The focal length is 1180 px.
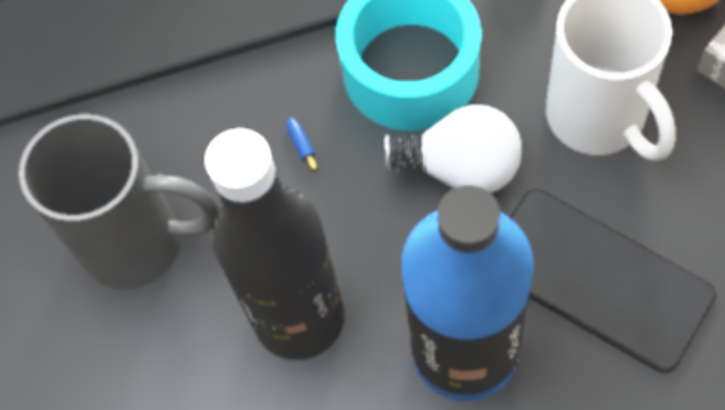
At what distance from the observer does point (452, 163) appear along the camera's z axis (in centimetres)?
76.3

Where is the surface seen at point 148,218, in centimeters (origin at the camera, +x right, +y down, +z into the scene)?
(-12.9, 0.8, 73.5)

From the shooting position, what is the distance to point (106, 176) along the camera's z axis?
78.5cm

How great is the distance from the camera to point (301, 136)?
0.820 metres

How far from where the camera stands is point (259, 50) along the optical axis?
862 millimetres

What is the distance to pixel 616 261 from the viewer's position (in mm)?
767

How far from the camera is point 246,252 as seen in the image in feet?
2.038

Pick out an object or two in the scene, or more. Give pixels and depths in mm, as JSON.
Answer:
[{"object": "bulb", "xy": [463, 150], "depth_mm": 757}, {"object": "bottle", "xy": [467, 295], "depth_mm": 594}, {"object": "mug", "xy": [610, 44], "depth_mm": 803}]

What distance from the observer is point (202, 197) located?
0.725 meters

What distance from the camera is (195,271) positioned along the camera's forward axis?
795mm
